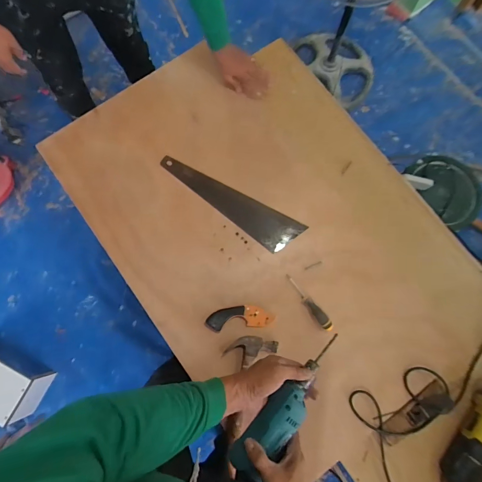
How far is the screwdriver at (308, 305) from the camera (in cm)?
81.7
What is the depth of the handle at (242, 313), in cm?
81.3
